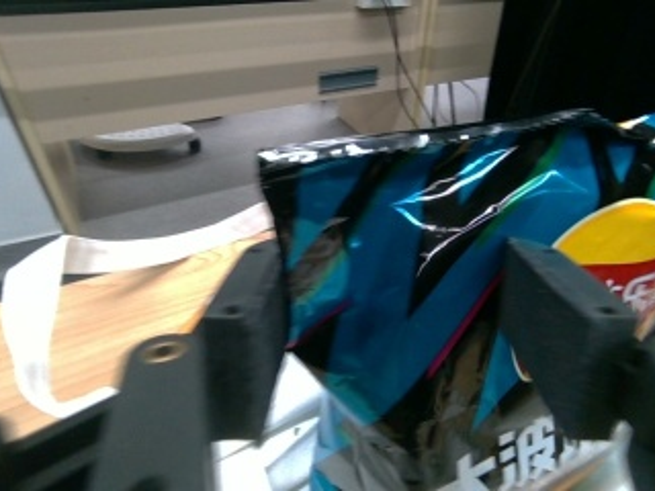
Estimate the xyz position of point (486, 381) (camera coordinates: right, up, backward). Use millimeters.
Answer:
(37, -32, -102)

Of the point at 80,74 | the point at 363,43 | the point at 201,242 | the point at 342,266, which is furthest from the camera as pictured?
the point at 363,43

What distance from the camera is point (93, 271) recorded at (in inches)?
12.14

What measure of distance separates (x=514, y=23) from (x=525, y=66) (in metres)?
0.127

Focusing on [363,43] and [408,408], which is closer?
[408,408]

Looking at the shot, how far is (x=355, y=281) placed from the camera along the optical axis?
3.53 inches

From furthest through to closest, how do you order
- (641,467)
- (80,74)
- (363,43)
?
(363,43), (80,74), (641,467)

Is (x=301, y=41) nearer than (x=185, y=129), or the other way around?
(x=301, y=41)

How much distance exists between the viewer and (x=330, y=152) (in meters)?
0.085

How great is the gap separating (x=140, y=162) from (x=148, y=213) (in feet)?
1.202

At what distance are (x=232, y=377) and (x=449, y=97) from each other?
6.026 ft

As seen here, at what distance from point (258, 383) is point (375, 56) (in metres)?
1.502

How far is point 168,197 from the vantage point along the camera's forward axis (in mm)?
1554

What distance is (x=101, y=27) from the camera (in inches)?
42.35

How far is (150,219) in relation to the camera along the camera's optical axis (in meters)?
1.448

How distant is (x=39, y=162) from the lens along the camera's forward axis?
1178mm

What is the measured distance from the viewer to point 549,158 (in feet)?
0.304

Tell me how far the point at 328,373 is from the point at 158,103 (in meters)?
1.295

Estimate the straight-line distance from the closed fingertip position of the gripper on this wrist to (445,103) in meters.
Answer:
1.784

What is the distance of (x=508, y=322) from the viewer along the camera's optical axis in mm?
93

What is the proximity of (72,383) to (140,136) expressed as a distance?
155.5 cm

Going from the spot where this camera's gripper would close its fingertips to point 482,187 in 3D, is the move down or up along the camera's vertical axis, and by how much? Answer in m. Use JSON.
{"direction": "up", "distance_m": 0.020}

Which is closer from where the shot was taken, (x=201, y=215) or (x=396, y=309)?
(x=396, y=309)

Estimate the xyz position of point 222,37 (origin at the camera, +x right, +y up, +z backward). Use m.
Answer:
(-0.281, 0.557, -1.202)

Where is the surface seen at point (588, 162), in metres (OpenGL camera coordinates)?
(0.058, 0.018, -0.095)

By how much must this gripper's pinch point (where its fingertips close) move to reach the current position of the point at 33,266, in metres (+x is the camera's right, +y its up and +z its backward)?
(-0.169, -0.004, -0.127)

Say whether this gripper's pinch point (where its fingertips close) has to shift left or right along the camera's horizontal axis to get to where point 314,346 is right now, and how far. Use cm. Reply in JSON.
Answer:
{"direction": "left", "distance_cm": 1.8}
